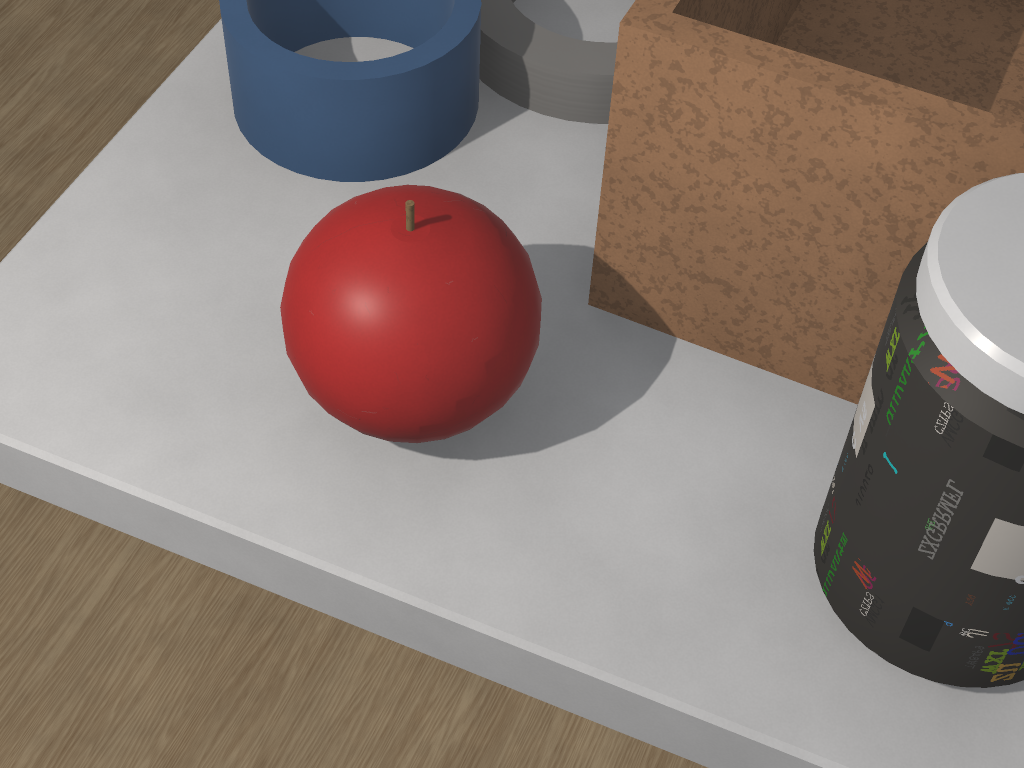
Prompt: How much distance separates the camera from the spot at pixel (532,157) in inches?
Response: The range from the camera to the spot at pixel (532,157) is 22.7 in.

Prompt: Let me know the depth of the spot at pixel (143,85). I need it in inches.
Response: Relative to the camera, the spot at pixel (143,85) sits at a depth of 76.3 in.

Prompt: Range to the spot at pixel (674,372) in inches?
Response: The spot at pixel (674,372) is at a depth of 20.1 in.

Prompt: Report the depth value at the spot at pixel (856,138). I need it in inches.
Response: The spot at pixel (856,138) appears at a camera distance of 16.9 in.

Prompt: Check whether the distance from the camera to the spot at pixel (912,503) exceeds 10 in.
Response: yes

